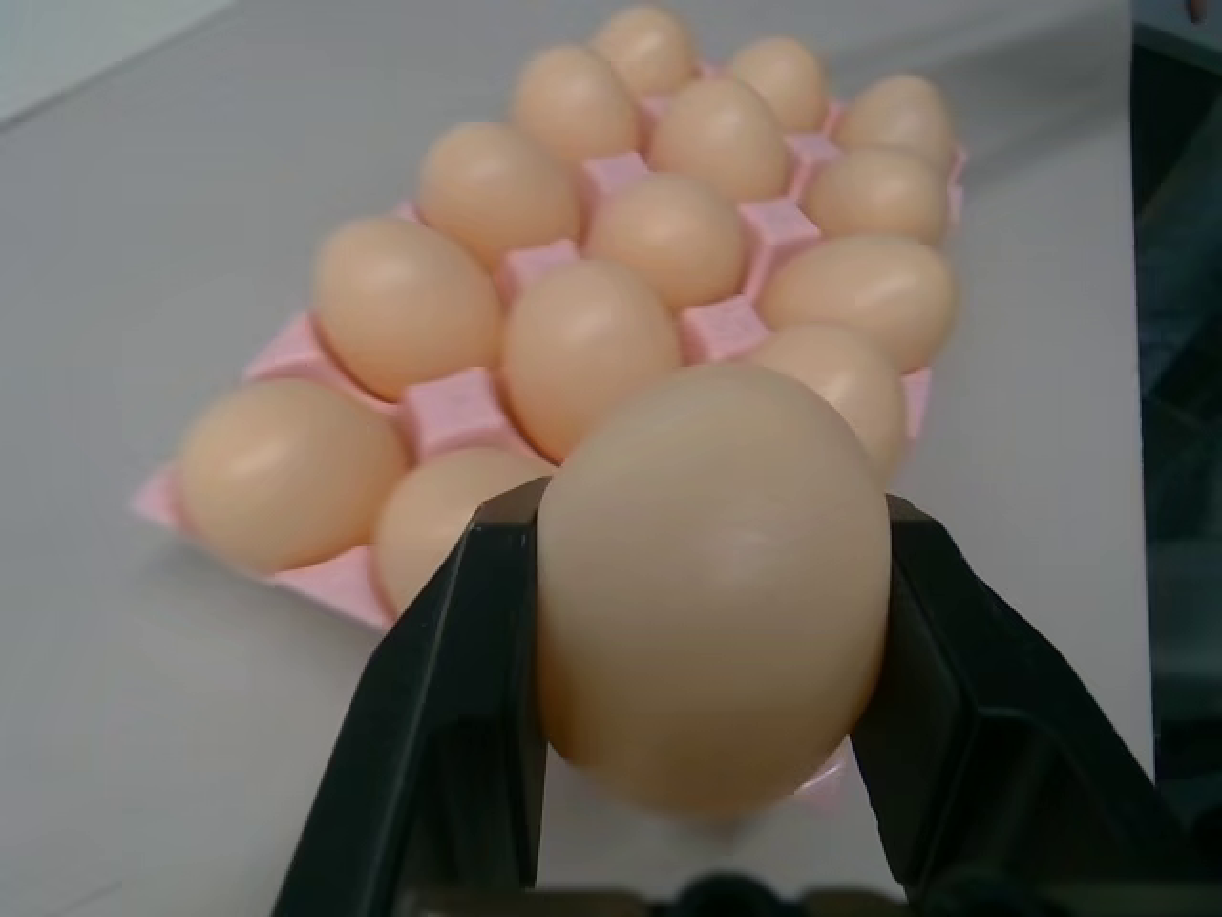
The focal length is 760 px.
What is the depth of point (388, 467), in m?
0.142
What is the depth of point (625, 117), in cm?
21.5
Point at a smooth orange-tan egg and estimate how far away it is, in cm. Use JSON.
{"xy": [287, 472], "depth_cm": 13.0}
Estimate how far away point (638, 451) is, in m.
0.076
